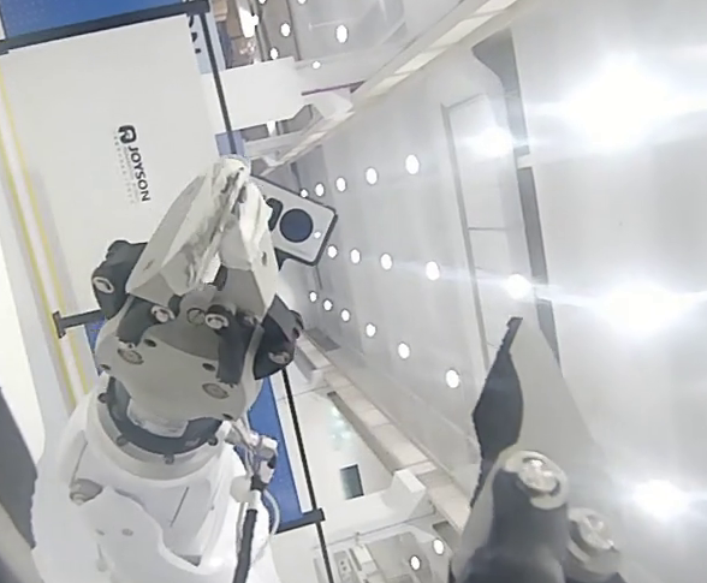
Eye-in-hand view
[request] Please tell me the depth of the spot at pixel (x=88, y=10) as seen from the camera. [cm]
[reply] approx. 266.5 centimeters
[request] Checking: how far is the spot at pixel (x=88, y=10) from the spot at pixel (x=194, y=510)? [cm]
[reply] approx. 303.2 centimeters
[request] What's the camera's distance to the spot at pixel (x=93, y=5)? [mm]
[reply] approx. 2666 millimeters
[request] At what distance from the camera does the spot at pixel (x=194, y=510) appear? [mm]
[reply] approx. 327 millimeters
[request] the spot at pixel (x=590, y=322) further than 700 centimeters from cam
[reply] no
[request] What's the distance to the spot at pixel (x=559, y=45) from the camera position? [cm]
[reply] approx. 440.1 centimeters
